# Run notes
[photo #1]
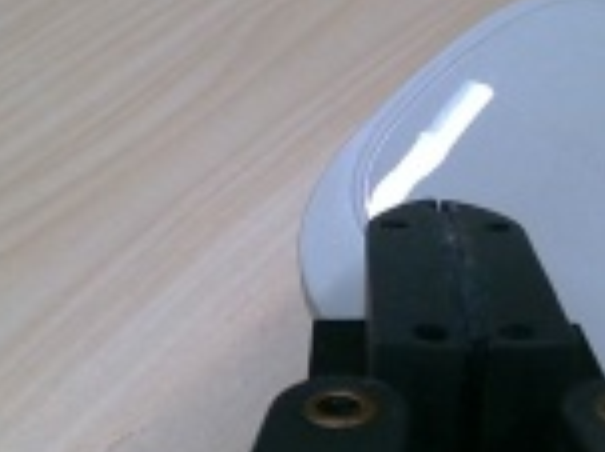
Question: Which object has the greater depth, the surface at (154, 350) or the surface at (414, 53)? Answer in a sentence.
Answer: The surface at (414, 53) is the farther one.

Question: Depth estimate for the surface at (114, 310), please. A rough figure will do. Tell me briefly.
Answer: Maybe 10in.

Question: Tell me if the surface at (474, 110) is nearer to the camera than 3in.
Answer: No

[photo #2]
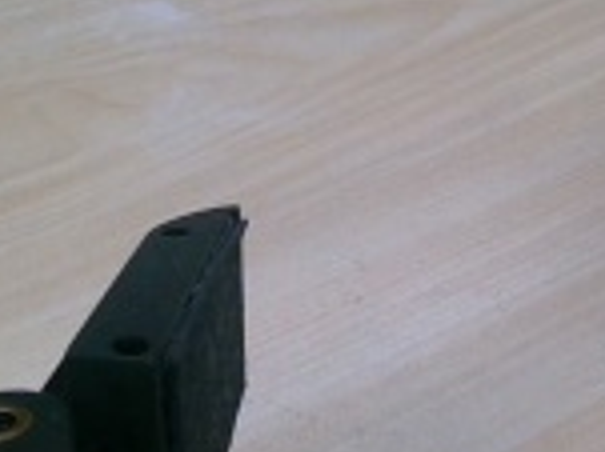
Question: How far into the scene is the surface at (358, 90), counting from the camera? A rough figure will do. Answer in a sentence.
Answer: It's roughly 10in from the lens.

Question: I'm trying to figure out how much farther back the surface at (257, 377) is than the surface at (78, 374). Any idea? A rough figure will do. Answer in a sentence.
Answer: I'd say 5in.

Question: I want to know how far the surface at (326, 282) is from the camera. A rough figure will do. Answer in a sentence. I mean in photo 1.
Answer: The surface at (326, 282) sits about 5in away.

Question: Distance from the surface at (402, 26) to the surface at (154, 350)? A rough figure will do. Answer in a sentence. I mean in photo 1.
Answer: The distance is about 6in.

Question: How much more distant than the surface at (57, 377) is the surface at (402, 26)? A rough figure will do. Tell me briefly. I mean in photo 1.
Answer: 3in more distance.

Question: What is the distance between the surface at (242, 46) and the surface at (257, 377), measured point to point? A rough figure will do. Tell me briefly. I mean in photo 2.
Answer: About 4in.

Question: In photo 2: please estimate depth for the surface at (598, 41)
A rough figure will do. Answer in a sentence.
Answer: The depth is 11in.

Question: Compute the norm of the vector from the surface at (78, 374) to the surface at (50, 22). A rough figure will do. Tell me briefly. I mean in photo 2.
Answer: Roughly 8in in a straight line.

